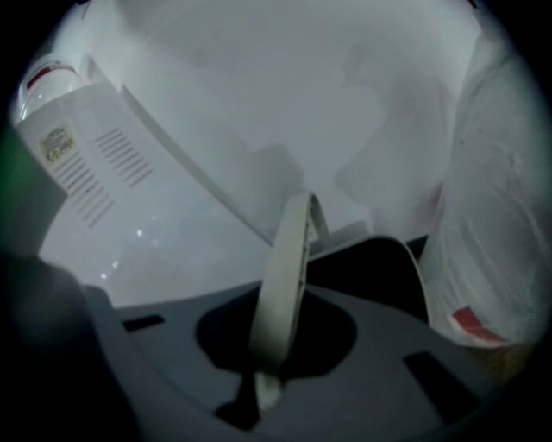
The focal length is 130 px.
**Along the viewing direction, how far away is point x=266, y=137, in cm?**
Looks like 15.7 centimeters.

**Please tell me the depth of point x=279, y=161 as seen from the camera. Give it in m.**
Point x=279, y=161 sits about 0.179 meters away.

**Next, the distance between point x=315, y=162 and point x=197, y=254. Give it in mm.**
approx 248 millimeters

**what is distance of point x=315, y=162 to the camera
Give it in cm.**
It's roughly 16.8 centimeters from the lens.

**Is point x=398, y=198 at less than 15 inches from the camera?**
Yes.

